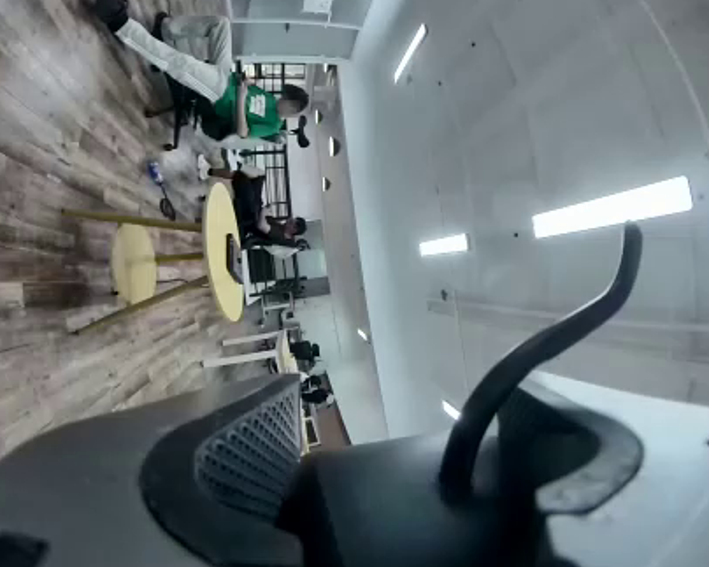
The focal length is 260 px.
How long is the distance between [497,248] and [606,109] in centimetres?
233.4

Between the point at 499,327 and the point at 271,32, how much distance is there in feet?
22.674

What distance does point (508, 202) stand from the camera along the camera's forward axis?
3183 millimetres

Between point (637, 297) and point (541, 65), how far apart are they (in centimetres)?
290.9

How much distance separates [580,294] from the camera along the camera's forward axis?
2283 millimetres

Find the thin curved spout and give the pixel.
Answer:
[539,336]

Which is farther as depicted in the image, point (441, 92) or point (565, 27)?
point (441, 92)

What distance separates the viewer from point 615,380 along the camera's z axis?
1936 mm

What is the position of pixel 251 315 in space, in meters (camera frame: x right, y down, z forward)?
(-2.016, 0.642, 5.245)

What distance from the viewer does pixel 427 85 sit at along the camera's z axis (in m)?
4.402

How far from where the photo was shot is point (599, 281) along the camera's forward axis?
2.035 metres

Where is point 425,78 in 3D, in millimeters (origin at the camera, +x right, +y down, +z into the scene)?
(1353, -4261, 4377)

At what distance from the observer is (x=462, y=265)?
174.02 inches

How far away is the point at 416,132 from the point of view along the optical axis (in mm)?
5210

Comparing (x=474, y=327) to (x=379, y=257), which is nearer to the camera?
(x=474, y=327)

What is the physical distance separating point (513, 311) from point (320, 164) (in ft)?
23.750

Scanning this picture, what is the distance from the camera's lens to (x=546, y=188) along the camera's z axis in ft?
8.261
